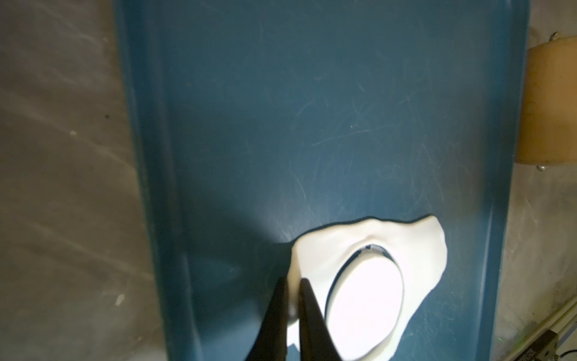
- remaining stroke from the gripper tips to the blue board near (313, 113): 41 millimetres
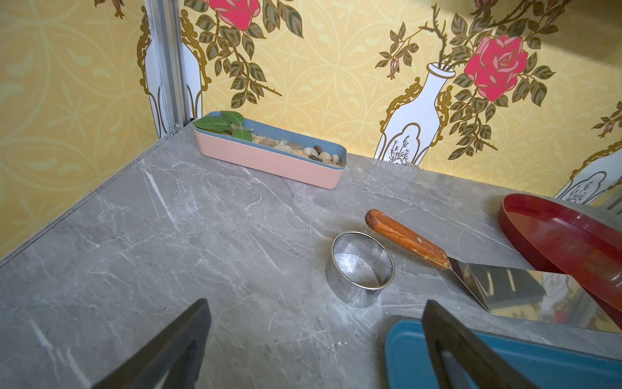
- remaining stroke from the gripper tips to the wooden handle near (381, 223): 142 millimetres
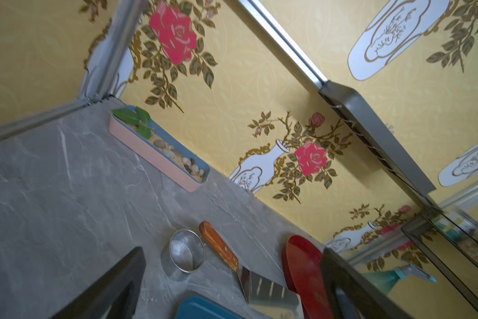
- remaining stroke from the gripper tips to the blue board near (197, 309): 92 millimetres
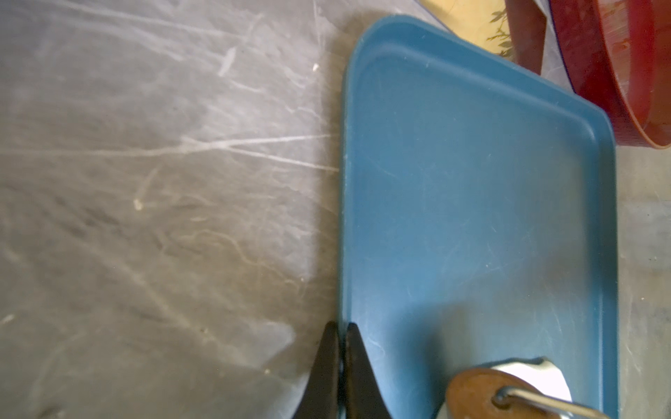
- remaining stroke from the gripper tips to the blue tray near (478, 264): 43 millimetres
